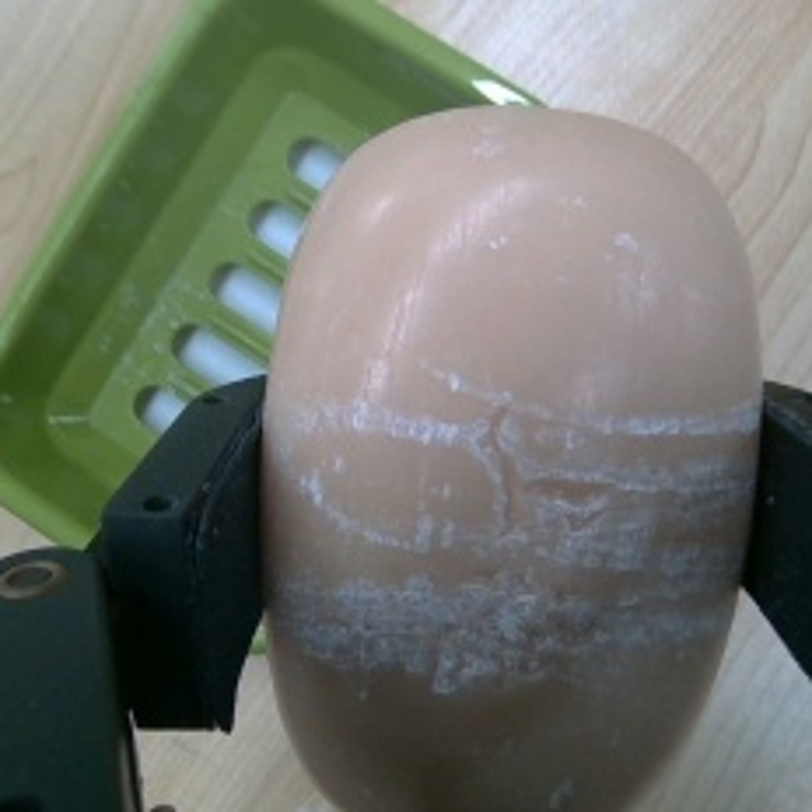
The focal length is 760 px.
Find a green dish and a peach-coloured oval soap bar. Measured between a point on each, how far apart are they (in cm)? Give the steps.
Green dish: at (138, 320), depth: about 17.5 cm
Peach-coloured oval soap bar: at (512, 407), depth: about 6.5 cm
Gap across the image: about 7.7 cm
Depth gap = 17.5 - 6.5 = 11.0 cm
Total distance = sqrt(gap across the image^2 + depth gap^2) = sqrt(7.7^2 + 11.0^2) = 13.4 cm
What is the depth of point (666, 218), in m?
0.07
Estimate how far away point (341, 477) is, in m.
0.07
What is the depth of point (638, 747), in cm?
7.8
